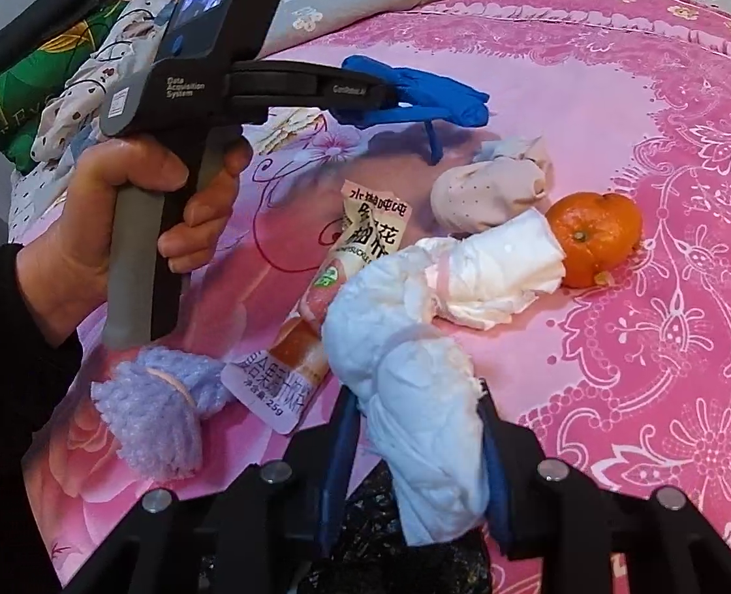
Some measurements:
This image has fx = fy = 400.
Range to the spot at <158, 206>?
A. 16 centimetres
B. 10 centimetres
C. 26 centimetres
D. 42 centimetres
A
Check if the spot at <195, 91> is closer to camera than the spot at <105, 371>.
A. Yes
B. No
A
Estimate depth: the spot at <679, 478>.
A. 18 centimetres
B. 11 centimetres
B
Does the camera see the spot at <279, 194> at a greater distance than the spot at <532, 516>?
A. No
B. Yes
B
